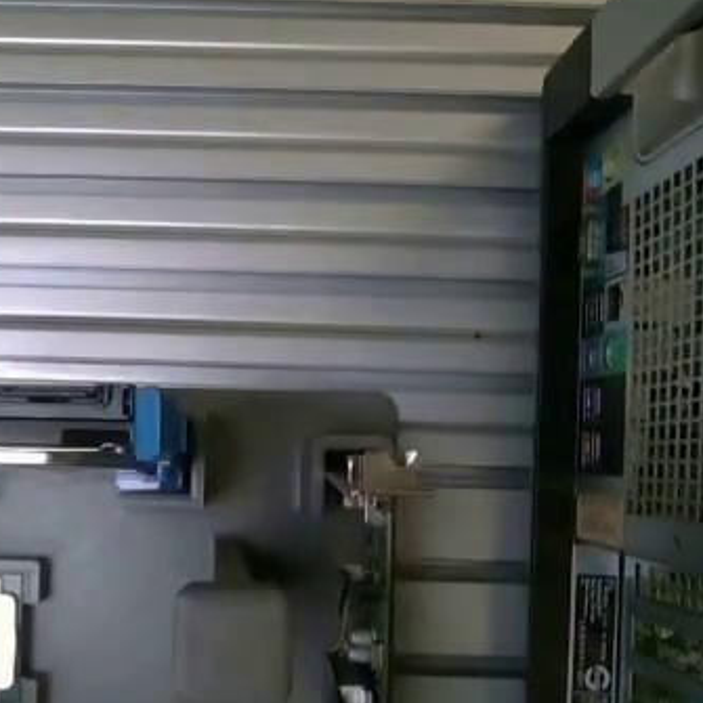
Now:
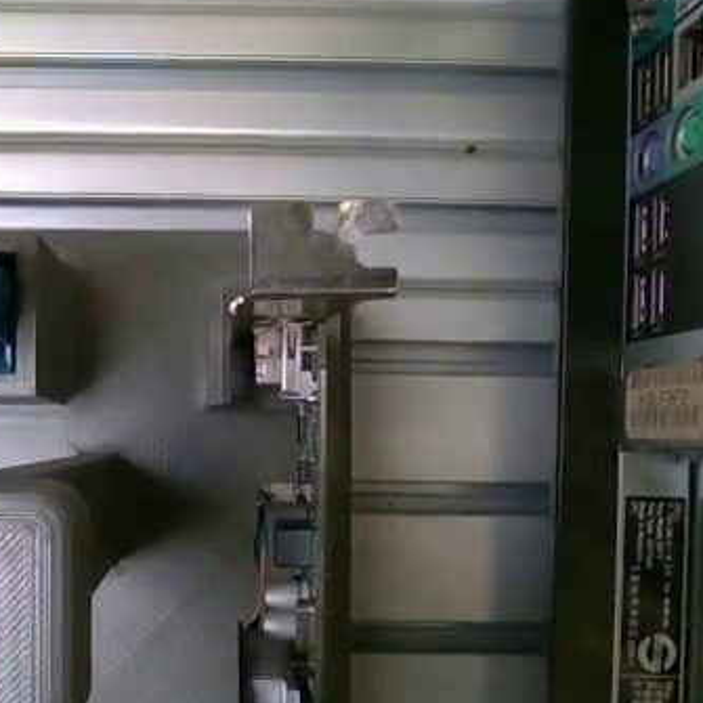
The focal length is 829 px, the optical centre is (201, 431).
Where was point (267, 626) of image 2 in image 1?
[350, 655]
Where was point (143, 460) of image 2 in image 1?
[258, 543]
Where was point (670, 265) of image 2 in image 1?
[602, 430]
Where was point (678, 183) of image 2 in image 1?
[606, 381]
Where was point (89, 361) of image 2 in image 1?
[219, 476]
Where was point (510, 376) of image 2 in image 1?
[503, 489]
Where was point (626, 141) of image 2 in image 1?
[578, 341]
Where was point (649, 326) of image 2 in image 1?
[591, 465]
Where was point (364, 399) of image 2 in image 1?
[403, 503]
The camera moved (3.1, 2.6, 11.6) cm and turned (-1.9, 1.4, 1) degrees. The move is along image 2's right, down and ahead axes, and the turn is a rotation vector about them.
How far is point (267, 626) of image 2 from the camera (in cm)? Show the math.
Same point in image 1: (350, 655)
Lens distortion: small
Without the rotation = (350, 655) rotated by (1.9, -1.4, -1) degrees = (332, 622)
Shift in x = 332 - 267 = 65 px
Pixels from centre = 332 - 201 = 131 px
Depth = (focal length * move right - pixels from centre * move ahead) / shift = (829 * 3.1 - 131 * 11.6) / 65 = (2569.9 - 1519.6) / 65 = 1050.3 / 65 = 16.2 cm
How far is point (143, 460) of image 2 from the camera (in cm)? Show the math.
Same point in image 1: (258, 543)
Lens distortion: small
Without the rotation = (258, 543) rotated by (1.9, -1.4, -1) degrees = (239, 514)
Shift in x = 239 - 143 = 96 px
Pixels from centre = 239 - 201 = 38 px
Depth = (focal length * move right - pixels from centre * move ahead) / shift = (829 * 3.1 - 38 * 11.6) / 96 = (2569.9 - 440.8) / 96 = 2129.1 / 96 = 22.2 cm
